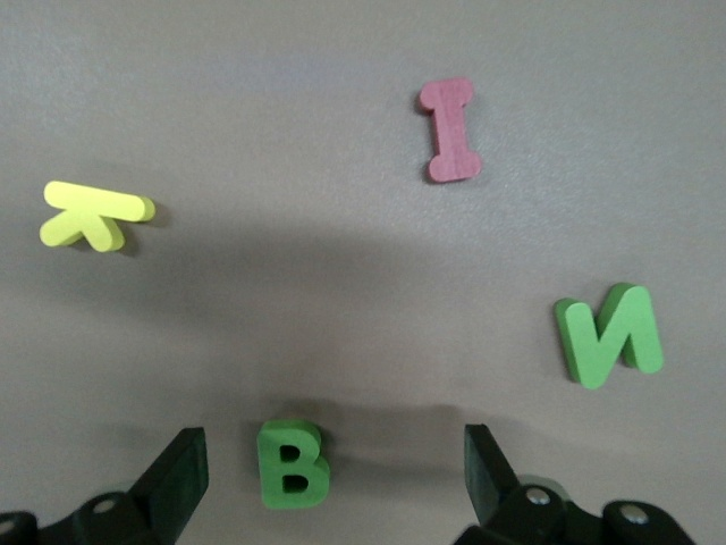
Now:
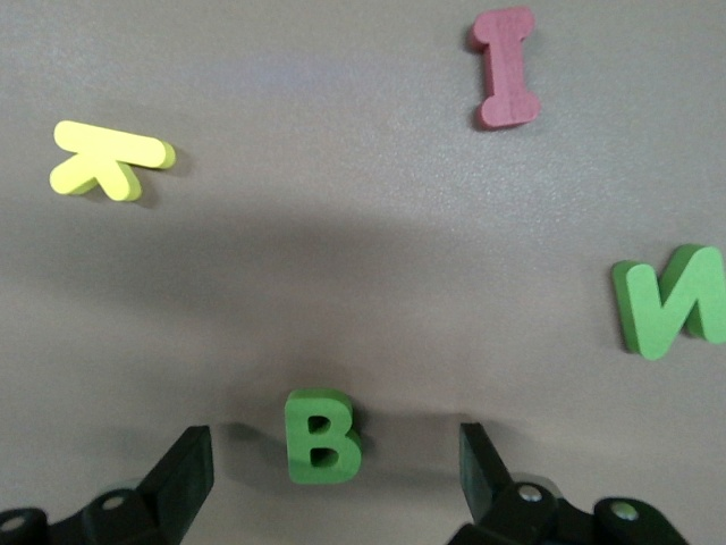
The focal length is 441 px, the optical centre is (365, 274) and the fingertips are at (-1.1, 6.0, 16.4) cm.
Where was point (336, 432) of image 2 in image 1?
[305, 460]
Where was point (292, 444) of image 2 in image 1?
[264, 471]
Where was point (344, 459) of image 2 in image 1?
[313, 485]
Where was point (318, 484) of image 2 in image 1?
[289, 509]
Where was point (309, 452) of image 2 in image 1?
[281, 479]
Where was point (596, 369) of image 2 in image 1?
[543, 397]
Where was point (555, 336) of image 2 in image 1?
[506, 368]
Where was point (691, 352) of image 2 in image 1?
[627, 381]
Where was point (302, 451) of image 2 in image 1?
[274, 478]
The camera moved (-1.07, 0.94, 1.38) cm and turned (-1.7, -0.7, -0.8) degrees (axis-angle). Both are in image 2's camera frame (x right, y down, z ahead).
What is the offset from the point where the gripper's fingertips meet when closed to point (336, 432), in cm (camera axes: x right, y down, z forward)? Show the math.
In image 1: (305, 460)
Lens distortion: small
Corrected for the turn = (305, 460) rotated by (1.7, 0.7, 0.8) degrees = (309, 444)
Disparity in x = 309 − 336 = -27 px
Pixels from centre = 309 − 365 = -56 px
Depth = (focal length × move right − pixels from centre × move ahead) ÷ disparity = (441 × (-1.07) − (-56) × 1.38) ÷ (-27) = (-471.87 − (-77.28)) ÷ (-27) = -394.59 ÷ (-27) = 14.6 cm
Right of the camera = (x − centre x) × depth ÷ focal length = (336 − 365) × 14.6 ÷ 441 = -1.0 cm
Down from the camera = (y − centre y) × depth ÷ focal length = (432 − 274) × 14.6 ÷ 441 = 5.2 cm
Offset = (right, down, depth) − fingertips = (-1.0, 5.2, 14.6) − (-1.1, 6.0, 16.4) = (0.1, -0.8, -1.8) cm
Between the fingers? yes
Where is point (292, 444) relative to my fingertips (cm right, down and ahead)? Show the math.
In image 1: (264, 471)
Lens distortion: small
Corrected for the turn = (264, 471) rotated by (1.7, 0.7, 0.8) degrees = (268, 454)
Disparity in x = 268 − 292 = -24 px
Pixels from centre = 268 − 365 = -97 px
Depth = (focal length × move right − pixels from centre × move ahead) ÷ disparity = (441 × (-1.07) − (-97) × 1.38) ÷ (-24) = (-471.87 − (-133.86)) ÷ (-24) = -338.01 ÷ (-24) = 14.1 cm
Right of the camera = (x − centre x) × depth ÷ focal length = (292 − 365) × 14.1 ÷ 441 = -2.3 cm
Down from the camera = (y − centre y) × depth ÷ focal length = (444 − 274) × 14.1 ÷ 441 = 5.4 cm
Offset = (right, down, depth) − fingertips = (-2.3, 5.4, 14.1) − (-1.1, 6.0, 16.4) = (-1.2, -0.6, -2.3) cm
Between the fingers? yes
